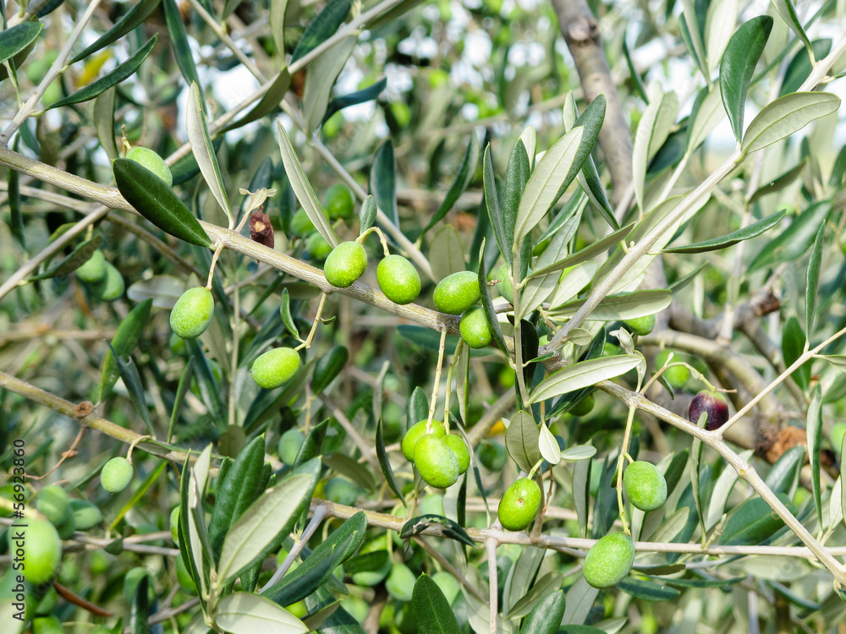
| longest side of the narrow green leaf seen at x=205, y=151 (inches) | 2.1 |
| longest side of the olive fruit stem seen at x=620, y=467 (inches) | 1.7 |
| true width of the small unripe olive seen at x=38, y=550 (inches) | 0.6 |
